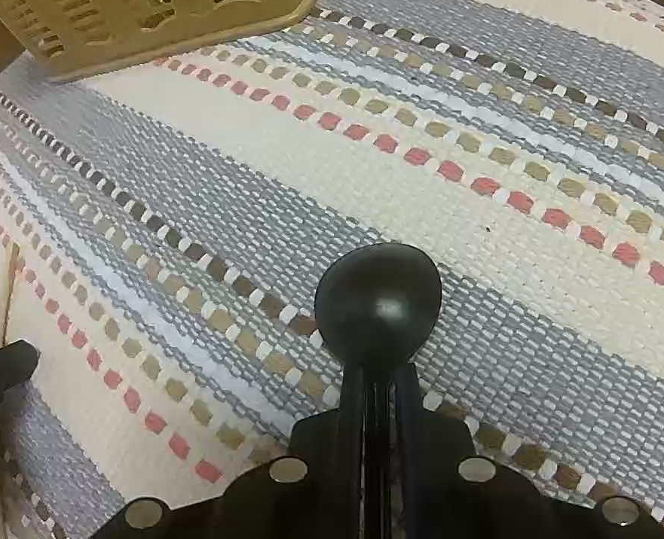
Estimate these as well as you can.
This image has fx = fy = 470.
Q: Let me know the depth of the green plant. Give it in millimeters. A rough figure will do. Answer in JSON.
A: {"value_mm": null}
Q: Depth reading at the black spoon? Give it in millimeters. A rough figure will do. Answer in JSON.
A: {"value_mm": 125}
